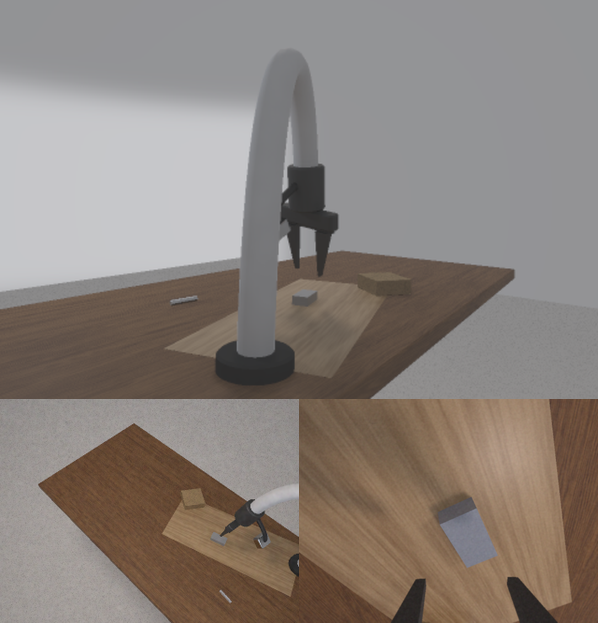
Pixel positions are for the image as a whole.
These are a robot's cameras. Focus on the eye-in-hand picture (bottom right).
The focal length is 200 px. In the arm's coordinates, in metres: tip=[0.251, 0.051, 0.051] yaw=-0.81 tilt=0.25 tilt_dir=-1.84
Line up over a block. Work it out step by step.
Block: at (467, 532)
Going straight down, the gripper lands at: (455, 536)
Offset right in the picture ≈ 0.009 m
Offset up in the picture ≈ 0.002 m
Picture right, in the arm's axes = (cos(yaw), sin(yaw)) = (cos(-0.81), sin(-0.81)) = (0.689, -0.724)
Picture up, in the arm's axes = (-sin(yaw), cos(yaw)) = (0.724, 0.689)
Move = offset right × picture right + offset up × picture up = 0.009 × (0.689, -0.724) + 0.002 × (0.724, 0.689) = (0.008, -0.005) m
Target = tip + move = (0.251, 0.051) + (0.008, -0.005) = (0.259, 0.046) m
Length of the move = √(0.008² + (-0.005)²) = 0.009 m
Lined up already (within 0.02 m)? 0.009 < 0.02, so yes
